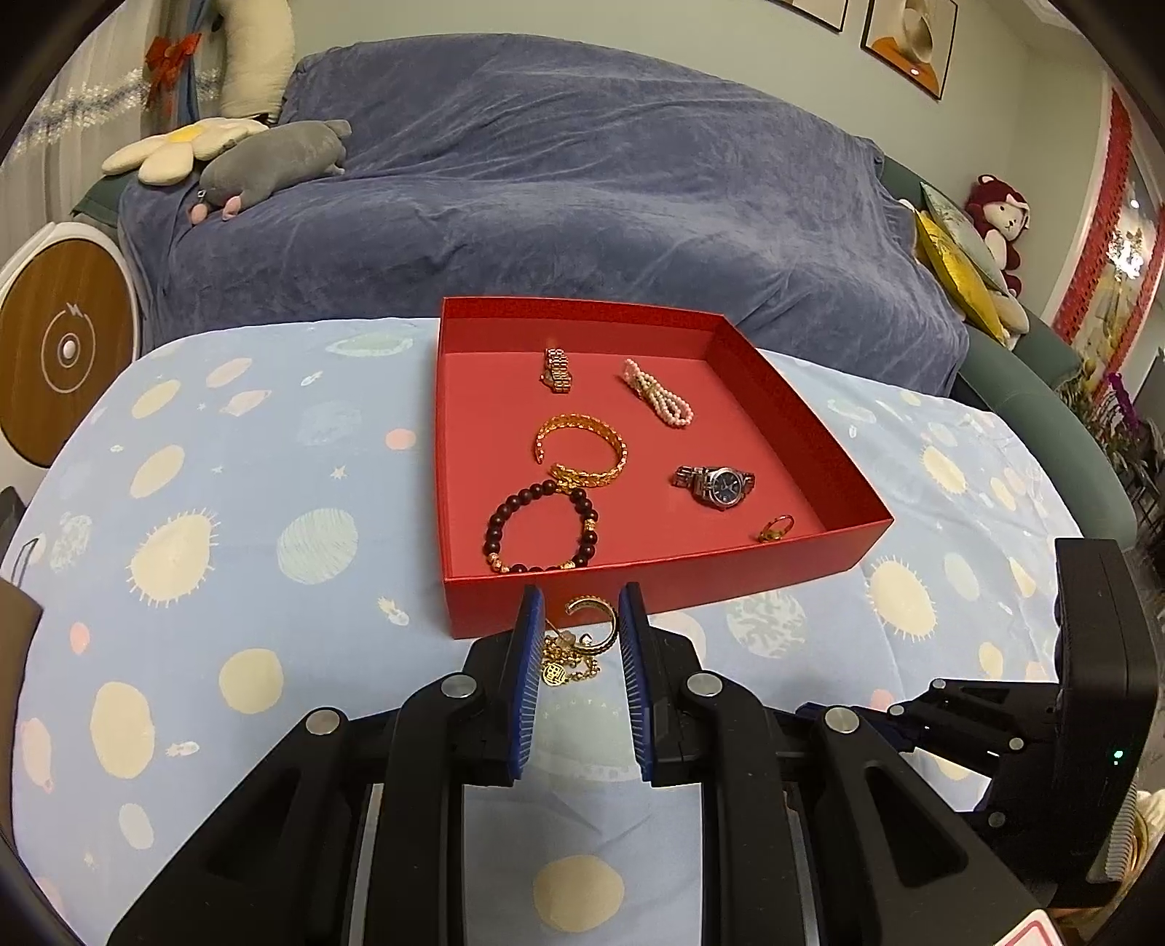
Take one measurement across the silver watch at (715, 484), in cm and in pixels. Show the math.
True size ≈ 4.6 cm
Endpoints: (675, 473), (746, 494)
Apparent size = √((746 - 675)² + (494 - 473)²) = 74 px
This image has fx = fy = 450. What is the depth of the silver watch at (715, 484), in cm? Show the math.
Distance from the camera = focal length × true size / apparent size = 450 × 4.6 / 74 = 28.0 cm
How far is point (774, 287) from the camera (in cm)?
81.1
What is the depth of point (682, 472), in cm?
27.0
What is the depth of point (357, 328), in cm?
34.4
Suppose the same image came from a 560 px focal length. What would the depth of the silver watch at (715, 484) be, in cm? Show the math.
Distance from the camera = focal length × true size / apparent size = 560 × 4.6 / 74 = 34.8 cm
